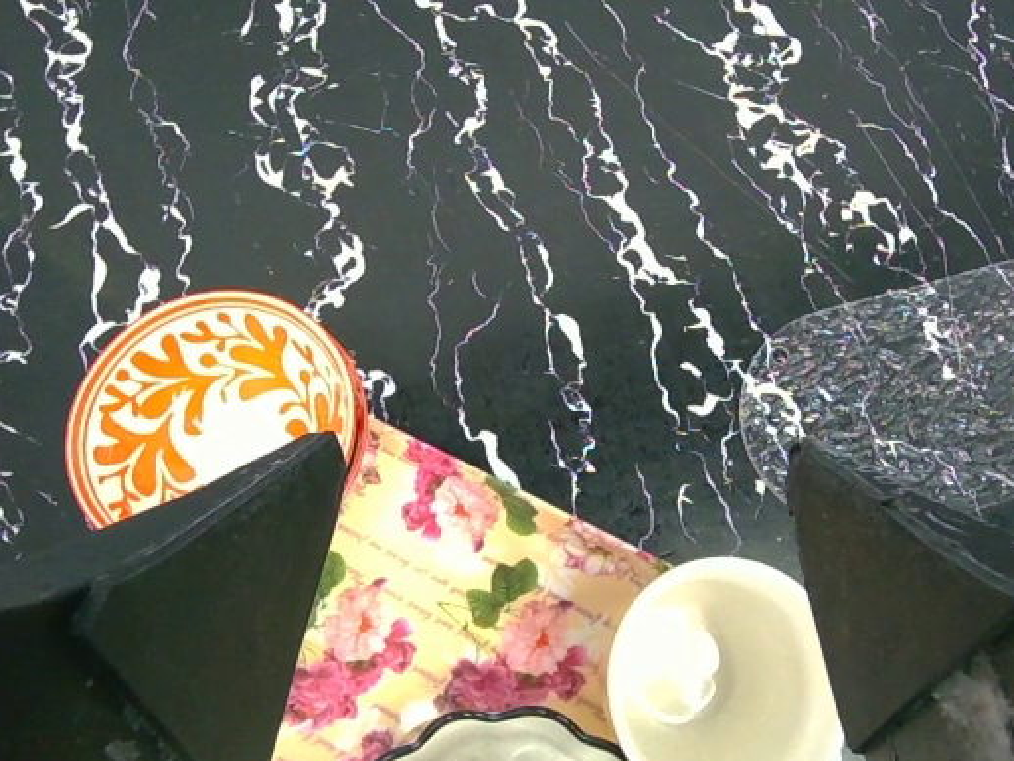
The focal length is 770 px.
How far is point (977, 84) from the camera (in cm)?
46.1
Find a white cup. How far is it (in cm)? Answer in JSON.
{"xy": [718, 684], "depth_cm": 30.3}
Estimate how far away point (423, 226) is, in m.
0.422
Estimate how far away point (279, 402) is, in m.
0.356
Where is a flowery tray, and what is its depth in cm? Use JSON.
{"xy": [469, 595], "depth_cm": 35.4}
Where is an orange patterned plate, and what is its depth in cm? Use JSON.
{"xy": [222, 376], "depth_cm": 35.2}
